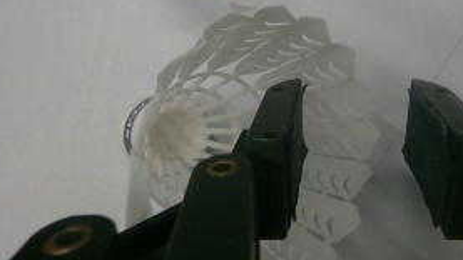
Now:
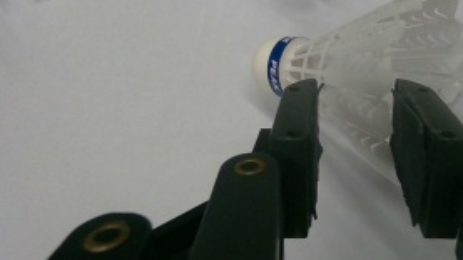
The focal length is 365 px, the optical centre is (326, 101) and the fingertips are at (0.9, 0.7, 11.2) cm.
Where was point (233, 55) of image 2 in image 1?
[132, 88]
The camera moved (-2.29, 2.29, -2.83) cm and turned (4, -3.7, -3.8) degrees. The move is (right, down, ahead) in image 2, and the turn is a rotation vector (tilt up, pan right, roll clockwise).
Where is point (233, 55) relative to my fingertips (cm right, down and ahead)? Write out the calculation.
Match in image 1: (132, 88)
Lens distortion: small
Without the rotation = (132, 88) rotated by (-4, 3.7, 3.8) degrees = (162, 102)
Disparity in x = 162 - 233 = -71 px
Pixels from centre = 162 - 326 = -164 px
Depth = (focal length * move right - pixels from centre * move ahead) / disparity = (365 * (-2.29) - (-164) * (-2.83)) / (-71) = (-835.85 - 464.12) / (-71) = -1299.97 / (-71) = 18.3 cm
Right of the camera = (x - centre x) * depth / focal length = (233 - 326) * 18.3 / 365 = -4.7 cm
Down from the camera = (y - centre y) * depth / focal length = (55 - 101) * 18.3 / 365 = -2.3 cm
Offset = (right, down, depth) - fingertips = (-4.7, -2.3, 18.3) - (0.9, 0.7, 11.2) = (-5.6, -3.0, 7.1) cm
Between the fingers? no
